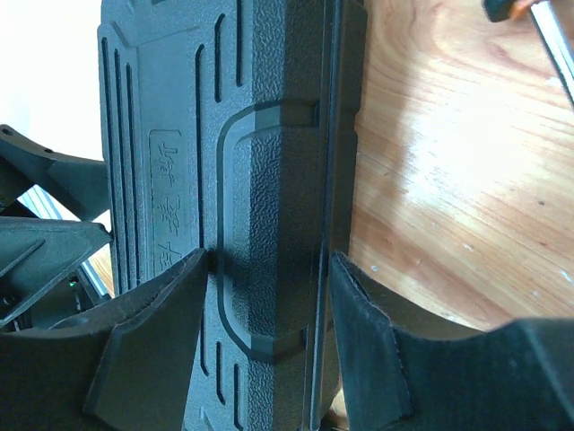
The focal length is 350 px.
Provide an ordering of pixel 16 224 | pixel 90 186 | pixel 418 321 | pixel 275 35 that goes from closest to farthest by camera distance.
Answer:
pixel 418 321
pixel 275 35
pixel 16 224
pixel 90 186

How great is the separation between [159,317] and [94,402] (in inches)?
1.08

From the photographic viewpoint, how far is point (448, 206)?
5.67 inches

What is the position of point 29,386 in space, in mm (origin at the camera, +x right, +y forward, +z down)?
(-36, 49, 24)

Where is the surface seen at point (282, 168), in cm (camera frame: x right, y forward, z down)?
(-0.1, 12.0, -1.5)

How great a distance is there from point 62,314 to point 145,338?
1.392 ft

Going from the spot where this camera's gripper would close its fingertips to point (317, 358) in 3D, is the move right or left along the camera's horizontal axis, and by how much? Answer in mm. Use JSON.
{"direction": "right", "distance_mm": 20}

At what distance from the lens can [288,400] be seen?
14.4 cm

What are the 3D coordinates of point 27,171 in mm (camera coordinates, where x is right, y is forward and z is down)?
(-207, 277, -33)

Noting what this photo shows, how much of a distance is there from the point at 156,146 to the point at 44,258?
10.4 centimetres

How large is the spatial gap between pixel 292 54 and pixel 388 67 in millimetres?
60

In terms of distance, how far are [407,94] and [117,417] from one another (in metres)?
0.149

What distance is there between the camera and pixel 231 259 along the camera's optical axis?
0.444ft

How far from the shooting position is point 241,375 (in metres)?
0.144

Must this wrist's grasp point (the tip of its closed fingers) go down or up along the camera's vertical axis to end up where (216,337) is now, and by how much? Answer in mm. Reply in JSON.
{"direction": "down", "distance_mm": 34}

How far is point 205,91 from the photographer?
0.442 ft

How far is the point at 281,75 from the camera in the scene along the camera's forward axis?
0.370 feet

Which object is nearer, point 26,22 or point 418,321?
point 418,321

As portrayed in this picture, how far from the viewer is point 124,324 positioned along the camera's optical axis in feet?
0.241

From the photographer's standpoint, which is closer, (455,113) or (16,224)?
(455,113)

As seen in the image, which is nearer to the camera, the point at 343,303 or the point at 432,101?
the point at 343,303

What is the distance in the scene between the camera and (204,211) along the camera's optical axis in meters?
0.146

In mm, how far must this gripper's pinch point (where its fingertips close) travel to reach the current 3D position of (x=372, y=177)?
62

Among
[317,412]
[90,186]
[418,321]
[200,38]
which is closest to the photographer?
[418,321]

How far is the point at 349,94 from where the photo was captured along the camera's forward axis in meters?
0.141

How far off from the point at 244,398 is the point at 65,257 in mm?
138

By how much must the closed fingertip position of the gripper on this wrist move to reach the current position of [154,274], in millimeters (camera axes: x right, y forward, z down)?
(-63, 37, 13)
